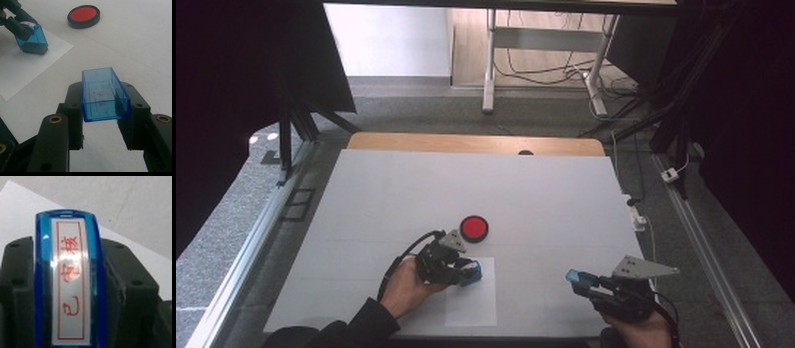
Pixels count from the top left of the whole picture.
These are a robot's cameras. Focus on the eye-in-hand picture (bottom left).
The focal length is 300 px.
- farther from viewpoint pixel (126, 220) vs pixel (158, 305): pixel (126, 220)
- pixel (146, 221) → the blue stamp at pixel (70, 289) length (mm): 85
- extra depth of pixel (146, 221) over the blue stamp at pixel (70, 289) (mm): 71
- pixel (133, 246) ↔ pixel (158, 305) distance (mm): 78
